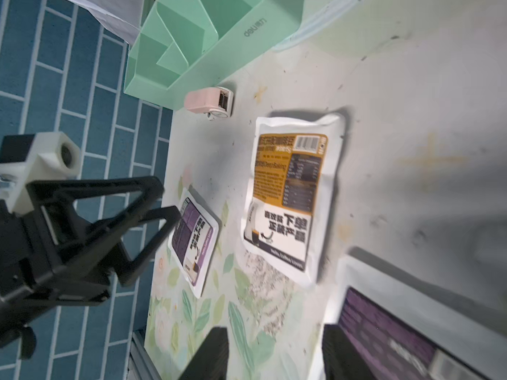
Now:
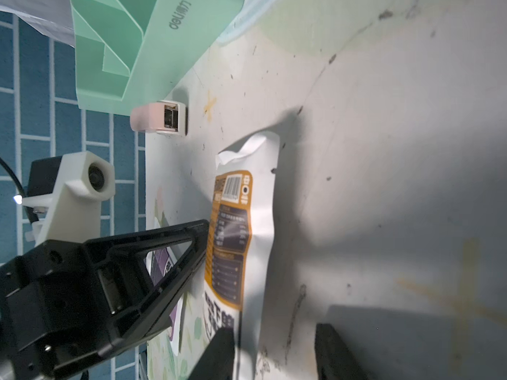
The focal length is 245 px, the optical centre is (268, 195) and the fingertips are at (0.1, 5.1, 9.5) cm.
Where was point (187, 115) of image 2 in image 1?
[233, 102]
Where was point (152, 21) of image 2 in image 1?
[232, 29]
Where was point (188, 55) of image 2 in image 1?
[244, 58]
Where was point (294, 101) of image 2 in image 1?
[335, 83]
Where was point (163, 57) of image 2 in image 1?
[225, 56]
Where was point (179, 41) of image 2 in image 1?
[245, 45]
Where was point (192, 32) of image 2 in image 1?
[257, 40]
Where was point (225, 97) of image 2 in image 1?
[277, 85]
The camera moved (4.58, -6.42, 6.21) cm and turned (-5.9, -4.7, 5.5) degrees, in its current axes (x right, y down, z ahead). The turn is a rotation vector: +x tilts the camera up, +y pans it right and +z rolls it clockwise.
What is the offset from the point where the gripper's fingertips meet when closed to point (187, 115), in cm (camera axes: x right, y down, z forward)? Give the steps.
Match in image 1: (233, 102)
Lens distortion: small
With the camera's turn undone = (233, 102) rotated by (5.9, 4.7, -5.5) degrees = (242, 76)
Shift in x = 242 - 187 = 55 px
Pixels from centre = 242 - 268 = -26 px
Depth = (focal length * move right - pixels from centre * move ahead) / shift = (245 * 4.58 - (-26) * 6.21) / 55 = (1122.1 - (-161.46)) / 55 = 1283.56 / 55 = 23.3 cm
Right of the camera: about -7.8 cm
Down from the camera: about -7.1 cm
Offset = (right, down, depth) - fingertips = (-7.8, -7.1, 23.3) - (0.1, 5.1, 9.5) = (-7.9, -12.2, 13.8) cm
Would closing now pinch that exact spot? no
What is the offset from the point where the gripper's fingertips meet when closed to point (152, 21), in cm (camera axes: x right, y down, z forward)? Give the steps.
Match in image 1: (232, 29)
Lens distortion: small
With the camera's turn undone = (232, 29) rotated by (5.9, 4.7, -5.5) degrees = (232, -5)
Shift in x = 232 - 152 = 80 px
Pixels from centre = 232 - 268 = -36 px
Depth = (focal length * move right - pixels from centre * move ahead) / shift = (245 * 4.58 - (-36) * 6.21) / 80 = (1122.1 - (-223.56)) / 80 = 1345.66 / 80 = 16.8 cm
Right of the camera: about -8.0 cm
Down from the camera: about -11.2 cm
Offset = (right, down, depth) - fingertips = (-8.0, -11.2, 16.8) - (0.1, 5.1, 9.5) = (-8.1, -16.3, 7.3) cm
Would closing now pinch that exact spot? no
